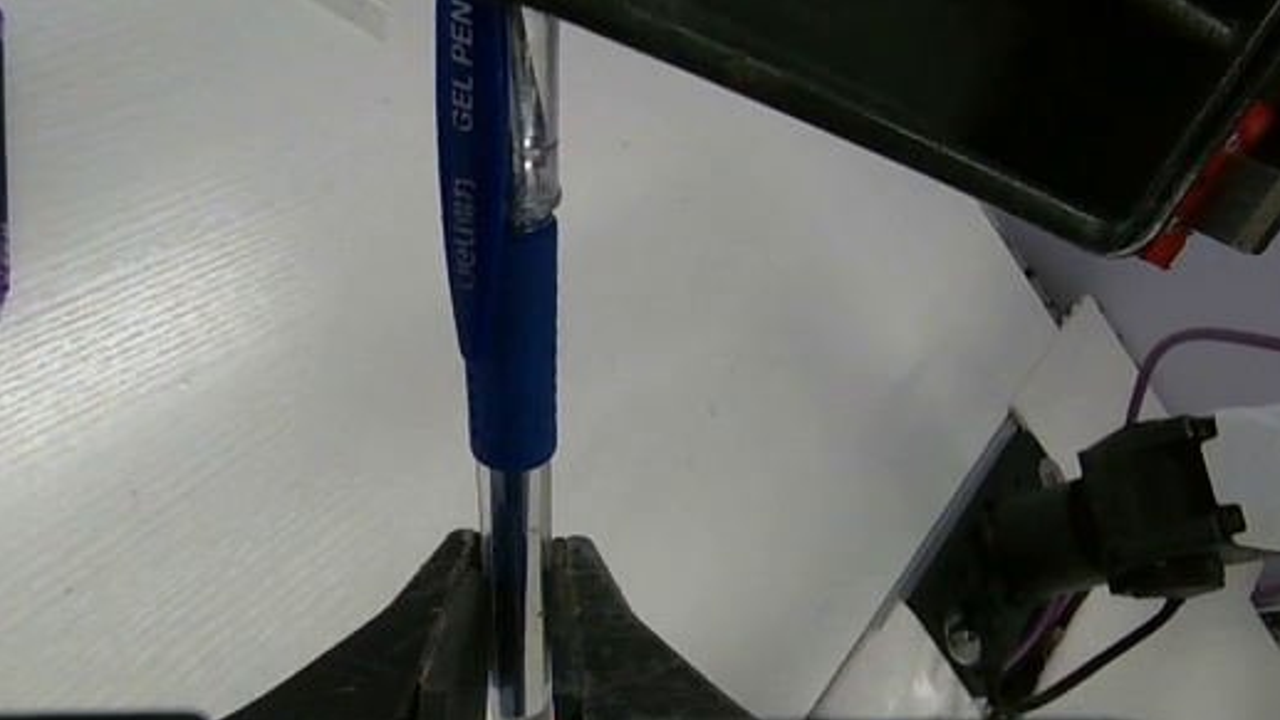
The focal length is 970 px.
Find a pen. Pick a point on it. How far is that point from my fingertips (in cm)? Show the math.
Where the fingertips would meet: pixel (521, 552), depth: about 14.9 cm
Pen: pixel (493, 50), depth: about 8.3 cm
Forward = object depth - fingertip depth = 8.3 - 14.9 = -6.6 cm
Right of the fingertips: about 0.0 cm
Down from the fingertips: about -5.0 cm
Distance = sqrt(forward^2 + right^2 + down^2) = sqrt((-6.6)^2 + 0.0^2 + (-5.0)^2) = 8.3 cm
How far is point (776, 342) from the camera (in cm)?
54.0
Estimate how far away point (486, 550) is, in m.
0.125
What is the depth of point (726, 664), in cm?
44.9
